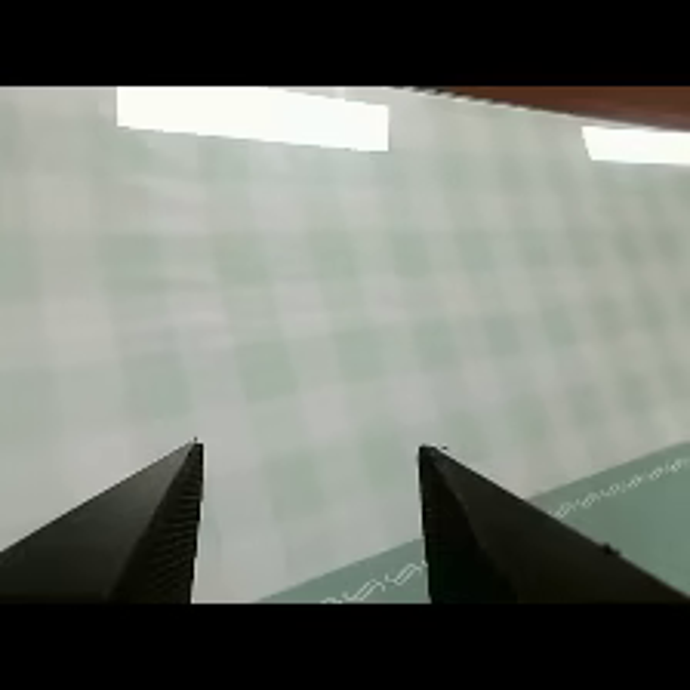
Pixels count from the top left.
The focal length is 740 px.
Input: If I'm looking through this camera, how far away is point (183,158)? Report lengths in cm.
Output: around 49.4 centimeters
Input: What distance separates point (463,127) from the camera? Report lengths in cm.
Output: around 66.6 centimeters
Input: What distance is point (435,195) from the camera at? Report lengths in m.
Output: around 0.619 meters
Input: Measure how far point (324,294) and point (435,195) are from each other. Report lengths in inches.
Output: around 6.3 inches
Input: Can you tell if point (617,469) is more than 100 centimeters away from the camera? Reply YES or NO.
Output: NO
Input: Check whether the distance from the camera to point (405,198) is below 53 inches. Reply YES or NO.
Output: YES
